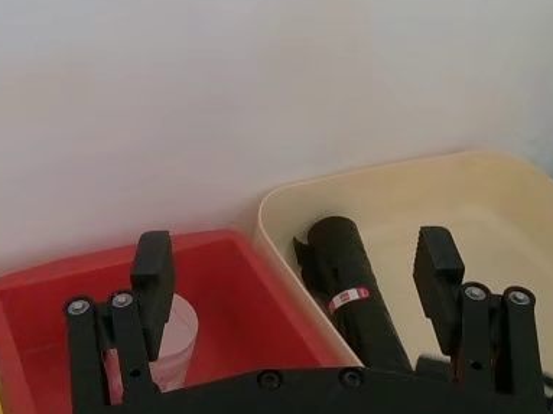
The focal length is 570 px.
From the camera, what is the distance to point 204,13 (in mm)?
333

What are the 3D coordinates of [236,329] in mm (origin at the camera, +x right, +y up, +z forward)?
(-32, -98, 455)

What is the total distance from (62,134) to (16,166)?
0.031 meters

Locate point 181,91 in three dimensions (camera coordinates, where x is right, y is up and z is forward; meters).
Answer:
(-0.060, 0.073, 0.361)

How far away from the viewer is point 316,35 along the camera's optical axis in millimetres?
400

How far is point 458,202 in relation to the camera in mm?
676

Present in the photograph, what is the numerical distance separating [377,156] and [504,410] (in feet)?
1.514

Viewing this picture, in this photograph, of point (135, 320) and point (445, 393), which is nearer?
point (445, 393)

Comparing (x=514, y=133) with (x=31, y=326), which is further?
(x=514, y=133)

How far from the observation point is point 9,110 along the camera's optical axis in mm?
299

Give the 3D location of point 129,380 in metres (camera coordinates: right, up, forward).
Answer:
(-0.034, -0.040, 0.132)

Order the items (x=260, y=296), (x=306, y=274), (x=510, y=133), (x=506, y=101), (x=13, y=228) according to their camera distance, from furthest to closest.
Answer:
(x=510, y=133) > (x=506, y=101) > (x=306, y=274) > (x=260, y=296) > (x=13, y=228)

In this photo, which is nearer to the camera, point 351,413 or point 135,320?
point 351,413

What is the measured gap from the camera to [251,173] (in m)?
0.456

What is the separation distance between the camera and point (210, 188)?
436mm

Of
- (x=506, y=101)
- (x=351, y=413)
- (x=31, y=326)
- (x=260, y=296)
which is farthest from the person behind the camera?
(x=506, y=101)

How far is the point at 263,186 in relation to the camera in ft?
1.561

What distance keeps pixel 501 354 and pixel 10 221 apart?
29.8 centimetres

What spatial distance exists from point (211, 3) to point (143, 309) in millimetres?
233

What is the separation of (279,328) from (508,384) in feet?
0.939

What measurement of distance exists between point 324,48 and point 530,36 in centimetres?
29.7

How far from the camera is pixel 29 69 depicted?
29.2 centimetres

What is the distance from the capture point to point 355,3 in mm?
403
